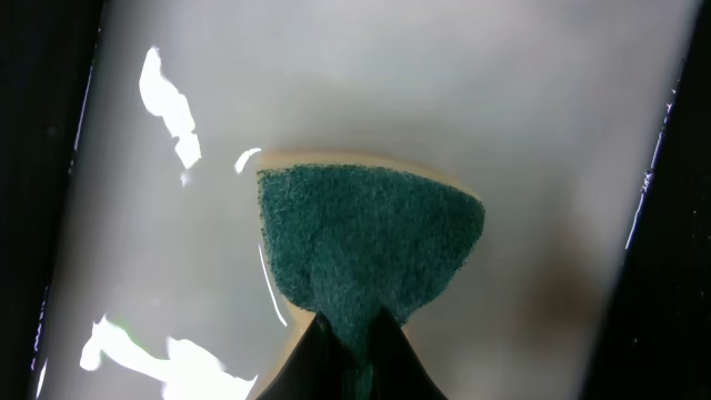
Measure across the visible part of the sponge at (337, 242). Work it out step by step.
True size ≈ 5.4 cm
Edges: (259, 187), (423, 304)
Apparent size = √((423 − 259)² + (304 − 187)²) = 201 px
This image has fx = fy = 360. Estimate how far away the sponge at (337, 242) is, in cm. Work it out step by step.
Depth = focal length × true size ÷ apparent size = 360 × 5.4 ÷ 201 = 9.7 cm
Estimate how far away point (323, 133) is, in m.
0.11
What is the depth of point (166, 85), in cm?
10.2
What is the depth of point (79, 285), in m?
0.10
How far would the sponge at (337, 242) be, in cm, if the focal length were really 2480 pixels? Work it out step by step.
Depth = focal length × true size ÷ apparent size = 2480 × 5.4 ÷ 201 = 66.6 cm
